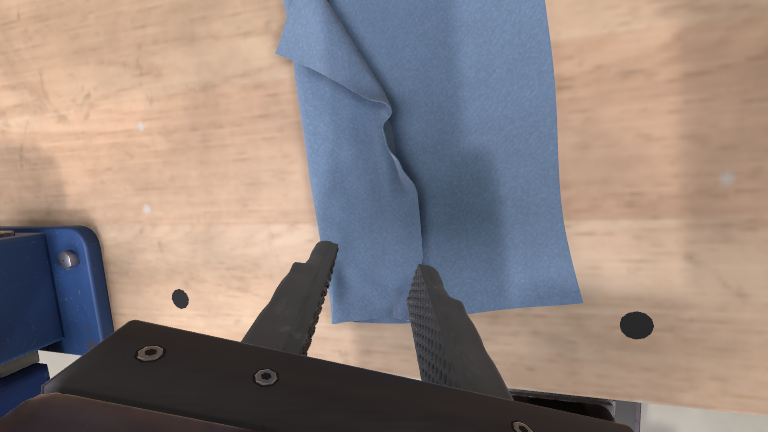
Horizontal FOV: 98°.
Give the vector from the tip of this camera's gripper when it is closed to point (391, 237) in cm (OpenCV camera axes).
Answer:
(1.1, -1.6, 6.1)

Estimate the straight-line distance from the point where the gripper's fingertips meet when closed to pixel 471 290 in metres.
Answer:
0.090

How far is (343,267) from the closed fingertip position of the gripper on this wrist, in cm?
8.0

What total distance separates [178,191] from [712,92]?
38.0 centimetres

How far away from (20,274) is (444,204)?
1.236 feet

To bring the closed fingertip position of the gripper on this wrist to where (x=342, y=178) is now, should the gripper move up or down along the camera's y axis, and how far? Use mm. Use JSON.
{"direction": "up", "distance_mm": 59}

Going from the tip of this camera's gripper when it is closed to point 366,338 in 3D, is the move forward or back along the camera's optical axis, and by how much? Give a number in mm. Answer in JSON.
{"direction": "forward", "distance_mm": 82}

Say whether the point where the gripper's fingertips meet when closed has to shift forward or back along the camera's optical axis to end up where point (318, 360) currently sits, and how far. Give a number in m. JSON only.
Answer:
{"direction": "back", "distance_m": 0.113}

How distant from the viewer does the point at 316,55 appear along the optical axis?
0.230 meters

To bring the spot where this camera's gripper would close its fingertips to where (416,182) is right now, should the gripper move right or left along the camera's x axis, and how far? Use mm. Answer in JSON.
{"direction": "right", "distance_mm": 29}

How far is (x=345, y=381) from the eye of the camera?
0.066m

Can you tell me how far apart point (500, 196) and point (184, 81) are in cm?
26.5

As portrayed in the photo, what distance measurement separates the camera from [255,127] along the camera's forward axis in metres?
0.264

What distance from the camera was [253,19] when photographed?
252 mm

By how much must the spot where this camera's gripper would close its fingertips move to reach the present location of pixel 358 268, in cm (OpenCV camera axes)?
(-1.4, 0.9, 7.3)

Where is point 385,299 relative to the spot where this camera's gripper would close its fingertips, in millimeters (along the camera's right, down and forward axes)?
(7, 31, 70)

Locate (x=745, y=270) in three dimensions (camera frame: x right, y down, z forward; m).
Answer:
(0.211, 0.032, 0.196)

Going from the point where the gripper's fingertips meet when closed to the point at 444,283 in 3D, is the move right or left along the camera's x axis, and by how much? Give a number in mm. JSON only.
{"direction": "right", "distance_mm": 49}

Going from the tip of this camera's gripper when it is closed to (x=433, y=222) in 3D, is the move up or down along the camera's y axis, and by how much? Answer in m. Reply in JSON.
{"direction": "up", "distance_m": 0.027}

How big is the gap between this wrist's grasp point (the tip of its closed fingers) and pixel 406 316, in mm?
73
